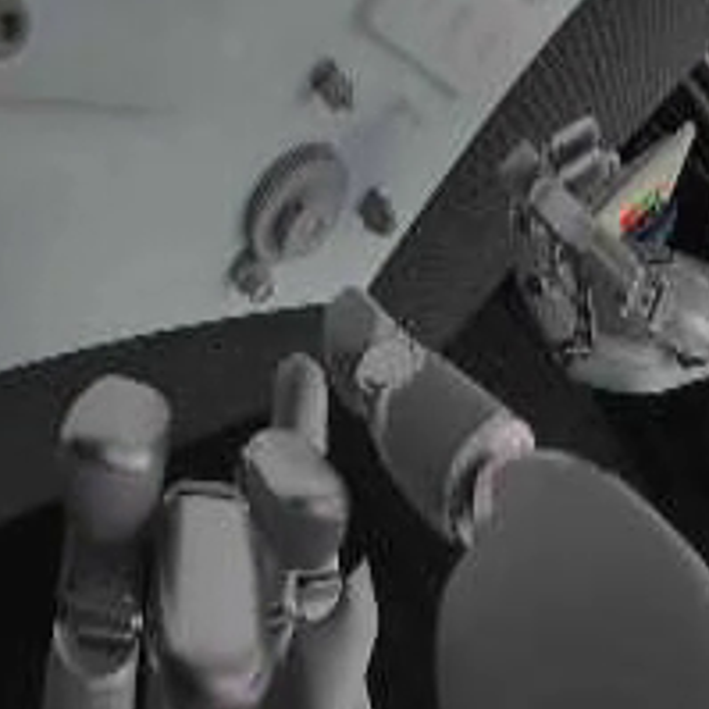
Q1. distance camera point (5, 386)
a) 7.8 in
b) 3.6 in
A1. a

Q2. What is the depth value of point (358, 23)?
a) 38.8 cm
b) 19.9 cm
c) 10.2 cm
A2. b

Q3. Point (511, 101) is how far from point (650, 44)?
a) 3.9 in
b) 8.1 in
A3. b

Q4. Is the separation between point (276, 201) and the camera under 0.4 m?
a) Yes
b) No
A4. a

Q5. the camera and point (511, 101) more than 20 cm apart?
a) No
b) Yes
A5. b

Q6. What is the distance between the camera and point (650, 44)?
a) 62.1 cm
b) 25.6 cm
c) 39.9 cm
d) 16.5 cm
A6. c

